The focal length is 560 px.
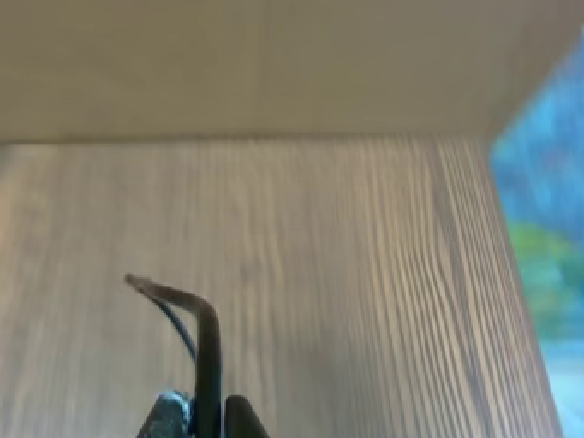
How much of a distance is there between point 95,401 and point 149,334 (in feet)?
0.192

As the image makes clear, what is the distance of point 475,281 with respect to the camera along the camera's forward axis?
0.436 metres

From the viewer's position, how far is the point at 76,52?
1.168 ft

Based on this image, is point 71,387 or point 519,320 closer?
point 71,387

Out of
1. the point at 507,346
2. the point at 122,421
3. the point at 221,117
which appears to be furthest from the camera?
the point at 221,117

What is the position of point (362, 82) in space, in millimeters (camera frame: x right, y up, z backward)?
(51, 102, -426)

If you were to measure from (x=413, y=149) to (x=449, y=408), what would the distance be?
0.211m

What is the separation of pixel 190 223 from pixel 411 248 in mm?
173

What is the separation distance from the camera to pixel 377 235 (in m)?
0.448

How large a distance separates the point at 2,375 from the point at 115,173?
0.179 metres

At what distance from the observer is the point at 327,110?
45.1 cm

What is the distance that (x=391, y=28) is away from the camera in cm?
37.9

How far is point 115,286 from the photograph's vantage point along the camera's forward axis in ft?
1.331

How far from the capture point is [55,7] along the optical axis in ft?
1.054

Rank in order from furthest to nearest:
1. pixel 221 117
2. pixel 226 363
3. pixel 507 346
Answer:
pixel 221 117 > pixel 507 346 > pixel 226 363

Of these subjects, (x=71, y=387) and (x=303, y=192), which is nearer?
(x=71, y=387)

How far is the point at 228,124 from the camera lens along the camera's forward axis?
1.480 feet

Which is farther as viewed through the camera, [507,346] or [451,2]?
[507,346]

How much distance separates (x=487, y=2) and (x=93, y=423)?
375mm

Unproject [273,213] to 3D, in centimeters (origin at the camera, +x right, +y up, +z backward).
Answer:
(-1.7, 0.5, -44.8)

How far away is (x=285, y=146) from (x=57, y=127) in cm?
18.9

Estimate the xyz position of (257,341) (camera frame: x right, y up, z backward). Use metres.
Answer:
(-0.026, -0.088, -0.398)

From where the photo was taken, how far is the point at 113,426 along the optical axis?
35.9 centimetres
